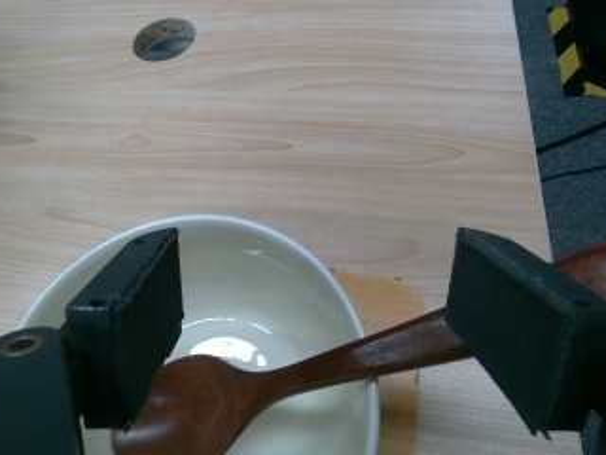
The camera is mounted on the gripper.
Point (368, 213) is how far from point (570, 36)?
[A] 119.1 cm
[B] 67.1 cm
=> A
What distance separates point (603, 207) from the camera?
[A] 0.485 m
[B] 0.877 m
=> B
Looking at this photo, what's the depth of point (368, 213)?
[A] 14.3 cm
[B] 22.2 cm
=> B
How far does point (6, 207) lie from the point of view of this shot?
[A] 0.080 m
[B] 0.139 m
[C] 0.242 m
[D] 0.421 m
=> C
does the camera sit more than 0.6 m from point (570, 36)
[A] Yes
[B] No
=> A
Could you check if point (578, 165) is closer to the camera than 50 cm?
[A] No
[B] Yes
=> A
